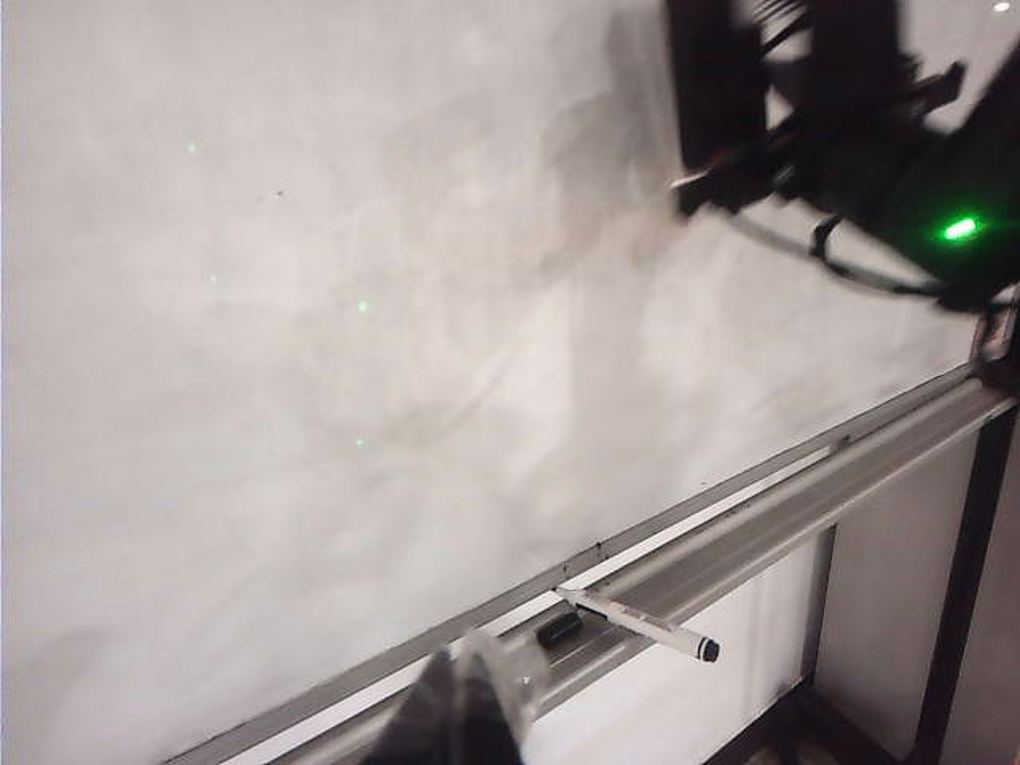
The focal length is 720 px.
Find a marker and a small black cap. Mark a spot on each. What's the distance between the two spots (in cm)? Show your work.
Marker: pixel (638, 619), depth ~ 51.0 cm
Small black cap: pixel (558, 628), depth ~ 53.2 cm
Gap across the image ~ 5.7 cm
Depth gap = 53.2 - 51.0 = 2.2 cm
Total distance = sqrt(gap across the image**2 + depth gap**2) = sqrt(5.7**2 + 2.2**2) = 6.1 cm
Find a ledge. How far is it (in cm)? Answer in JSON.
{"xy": [765, 518], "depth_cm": 67.4}
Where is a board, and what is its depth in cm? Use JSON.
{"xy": [319, 319], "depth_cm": 37.3}
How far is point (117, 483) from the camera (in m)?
0.336
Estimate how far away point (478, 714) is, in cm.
8.3
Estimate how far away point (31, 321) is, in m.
0.296
